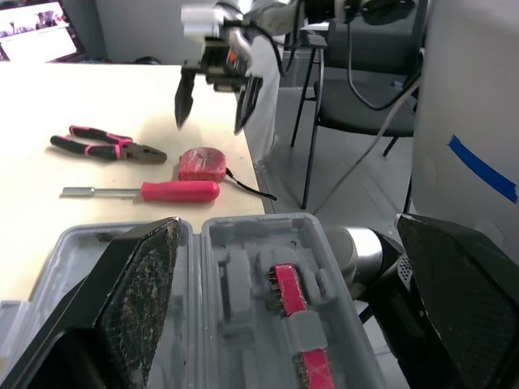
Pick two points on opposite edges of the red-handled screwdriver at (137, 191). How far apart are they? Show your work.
True size: about 17.2 cm
Edge pixels: (62, 191), (219, 191)
Size in the image = 219 - 62 = 157 px
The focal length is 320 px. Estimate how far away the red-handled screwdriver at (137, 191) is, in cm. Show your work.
Depth = focal length * true size / size in the image = 320 * 17.2 / 157 = 35.1 cm
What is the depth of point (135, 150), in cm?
40.5
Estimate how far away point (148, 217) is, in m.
0.332
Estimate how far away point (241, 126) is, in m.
0.404
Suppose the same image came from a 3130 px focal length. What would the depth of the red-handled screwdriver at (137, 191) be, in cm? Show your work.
Depth = focal length * true size / size in the image = 3130 * 17.2 / 157 = 342.9 cm
